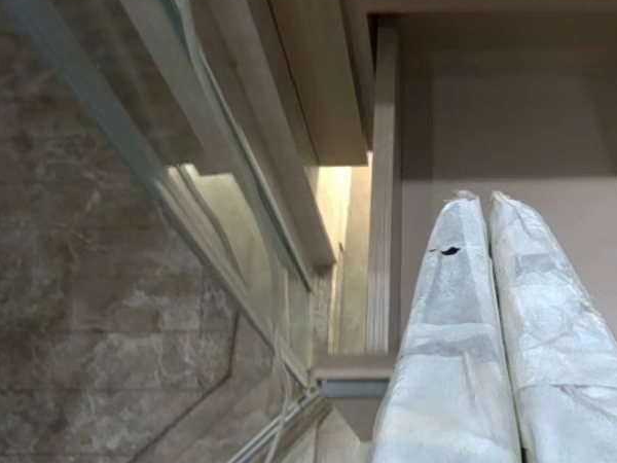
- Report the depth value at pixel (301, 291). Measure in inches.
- 32.9 in
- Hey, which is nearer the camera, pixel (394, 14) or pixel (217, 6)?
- pixel (217, 6)
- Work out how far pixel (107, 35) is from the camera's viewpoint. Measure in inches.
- 14.4 in
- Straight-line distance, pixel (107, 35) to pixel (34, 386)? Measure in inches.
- 26.2 in
